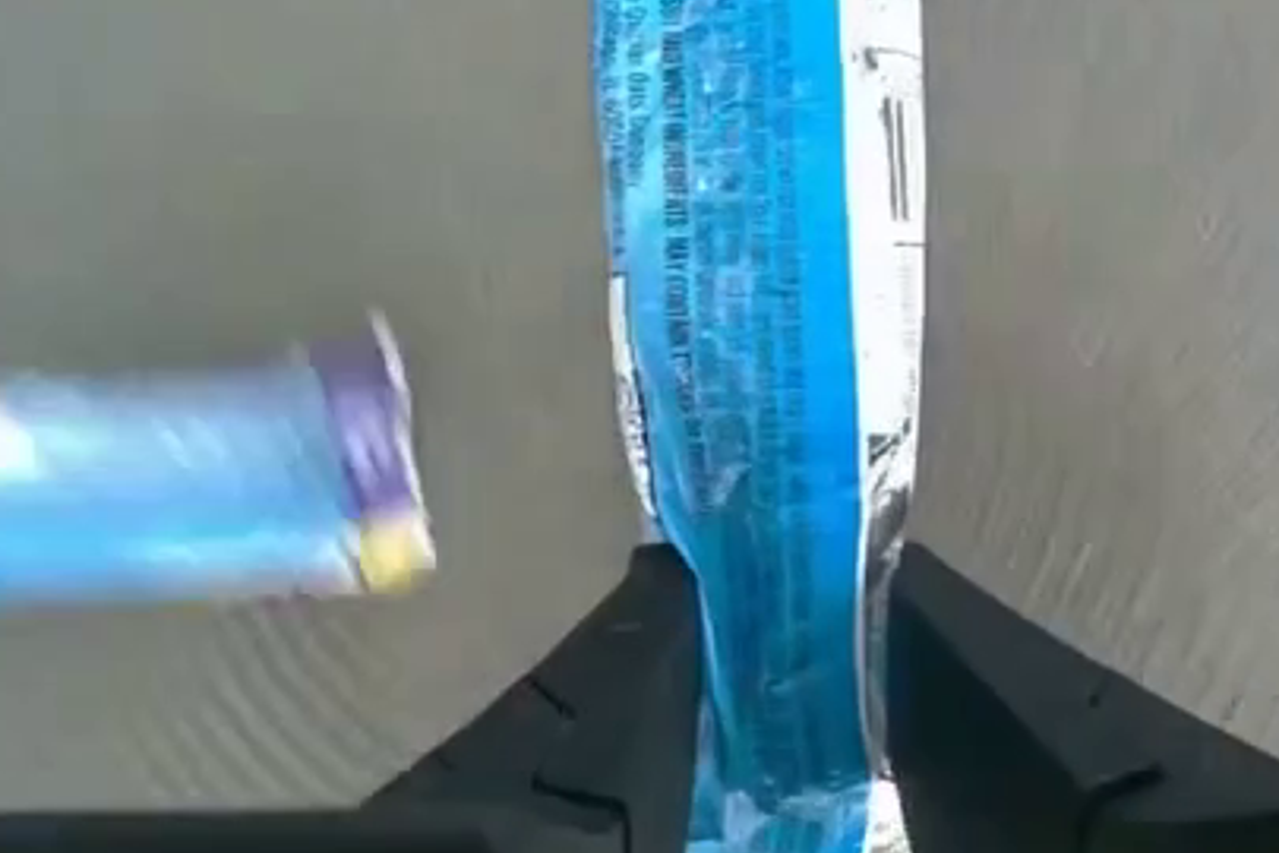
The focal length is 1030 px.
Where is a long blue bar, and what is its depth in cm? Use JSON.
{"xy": [762, 336], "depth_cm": 9.6}
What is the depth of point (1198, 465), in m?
0.17
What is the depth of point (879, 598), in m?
0.10
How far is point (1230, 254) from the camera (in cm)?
16.9
